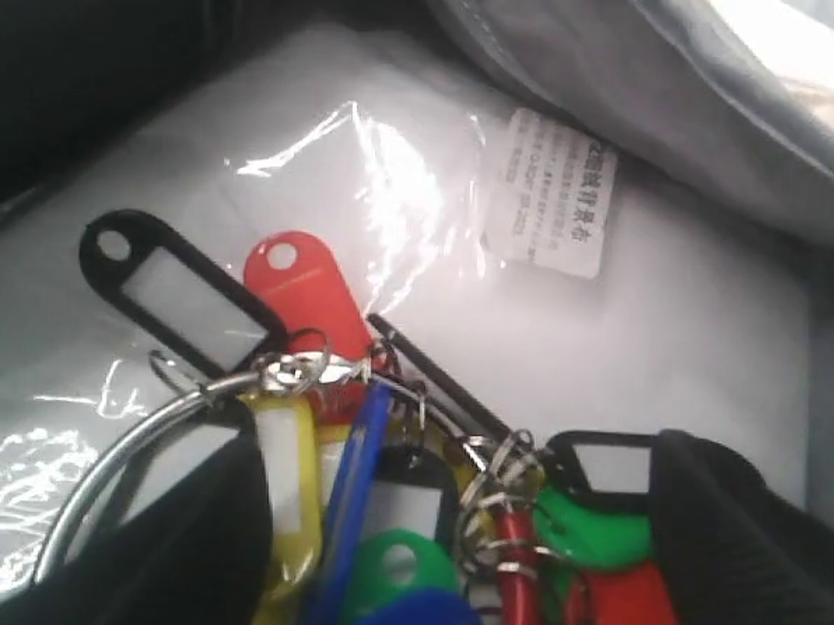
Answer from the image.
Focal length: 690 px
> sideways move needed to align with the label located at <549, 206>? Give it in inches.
1 in to the right.
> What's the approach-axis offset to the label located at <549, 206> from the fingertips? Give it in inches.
3 in.
